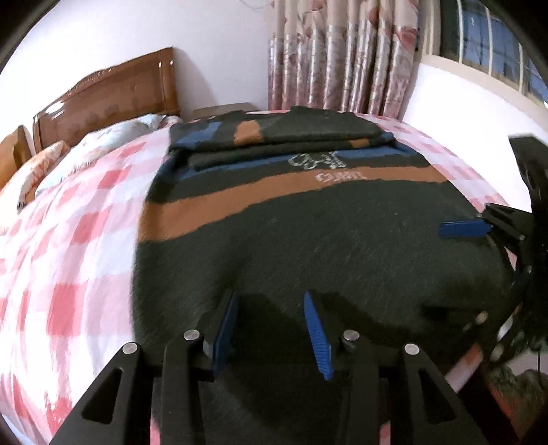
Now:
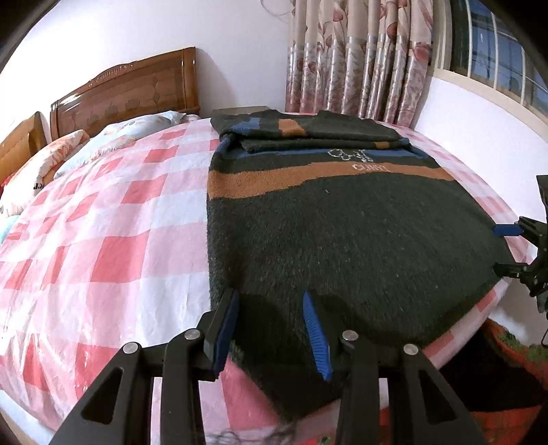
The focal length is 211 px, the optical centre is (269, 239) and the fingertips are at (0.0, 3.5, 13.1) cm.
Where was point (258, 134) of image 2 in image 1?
[206, 146]
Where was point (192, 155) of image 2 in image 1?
[139, 179]
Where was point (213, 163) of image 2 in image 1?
[150, 191]
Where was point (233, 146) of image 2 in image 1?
[178, 164]
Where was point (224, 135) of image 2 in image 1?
[171, 151]
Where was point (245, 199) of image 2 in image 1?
[175, 239]
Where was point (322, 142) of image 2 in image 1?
[282, 148]
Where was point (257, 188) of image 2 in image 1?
[191, 222]
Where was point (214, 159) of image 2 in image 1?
[152, 185]
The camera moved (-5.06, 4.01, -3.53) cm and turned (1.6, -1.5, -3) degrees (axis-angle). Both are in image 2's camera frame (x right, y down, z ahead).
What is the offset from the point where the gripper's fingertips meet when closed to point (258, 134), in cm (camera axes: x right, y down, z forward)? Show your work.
In image 1: (206, 146)
Lens distortion: too large to triangulate
Estimated depth ≈ 29.2 cm
Right of the camera ≈ -1.7 cm
Down from the camera ≈ -15.9 cm
From the fingertips = (right, down, depth) − fingertips = (-1.7, -15.9, 29.2) − (0.0, 3.5, 13.1) = (-1.7, -19.4, 16.1) cm
Between the fingers? no
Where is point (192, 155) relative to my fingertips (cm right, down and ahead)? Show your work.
In image 1: (139, 179)
Lens distortion: too large to triangulate
Estimated depth ≈ 28.3 cm
Right of the camera ≈ -11.6 cm
Down from the camera ≈ -12.4 cm
From the fingertips = (right, down, depth) − fingertips = (-11.6, -12.4, 28.3) − (0.0, 3.5, 13.1) = (-11.6, -15.9, 15.2) cm
Between the fingers? no
